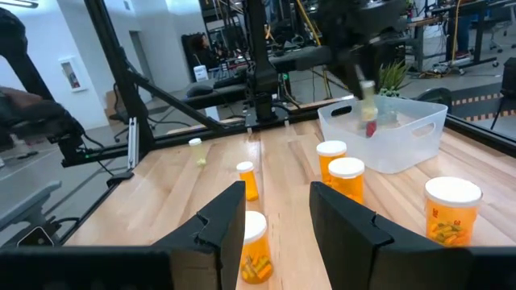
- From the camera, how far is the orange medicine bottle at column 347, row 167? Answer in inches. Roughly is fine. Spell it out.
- thirteen inches
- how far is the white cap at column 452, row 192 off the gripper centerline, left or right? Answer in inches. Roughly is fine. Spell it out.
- right by seven inches
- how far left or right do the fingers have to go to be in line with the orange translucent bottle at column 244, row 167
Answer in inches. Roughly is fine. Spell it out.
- left by one inch
